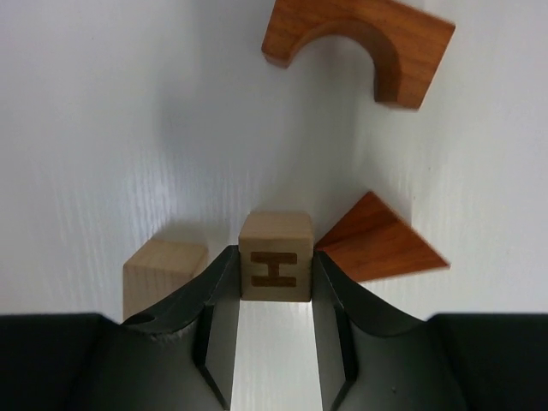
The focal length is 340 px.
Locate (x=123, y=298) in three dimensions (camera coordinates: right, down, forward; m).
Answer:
(-0.067, 0.038, 0.143)

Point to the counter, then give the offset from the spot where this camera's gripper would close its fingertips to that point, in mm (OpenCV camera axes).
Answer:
[103, 128], offset (-76, -58, 0)

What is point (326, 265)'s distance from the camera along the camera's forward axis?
0.12 metres

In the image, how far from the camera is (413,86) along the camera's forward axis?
11.6 centimetres

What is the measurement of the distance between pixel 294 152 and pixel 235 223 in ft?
0.14

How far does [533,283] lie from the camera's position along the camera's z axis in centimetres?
16.8

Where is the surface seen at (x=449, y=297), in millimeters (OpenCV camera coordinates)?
(87, 45, 172)

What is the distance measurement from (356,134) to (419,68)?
4.0 cm

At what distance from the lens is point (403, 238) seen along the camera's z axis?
0.12 meters

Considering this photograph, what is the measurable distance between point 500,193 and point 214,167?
133 millimetres

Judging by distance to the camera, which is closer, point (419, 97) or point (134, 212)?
point (419, 97)

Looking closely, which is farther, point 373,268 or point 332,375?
point 373,268

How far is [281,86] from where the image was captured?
143 mm

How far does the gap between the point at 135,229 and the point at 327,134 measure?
0.334ft

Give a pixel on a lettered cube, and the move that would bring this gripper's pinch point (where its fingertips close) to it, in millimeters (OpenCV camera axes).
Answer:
(274,255), offset (0, -4, -17)

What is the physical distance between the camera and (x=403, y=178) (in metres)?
0.15

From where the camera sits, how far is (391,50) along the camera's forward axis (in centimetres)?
11.5

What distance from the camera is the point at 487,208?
0.16 m

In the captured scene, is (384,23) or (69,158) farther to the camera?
(69,158)
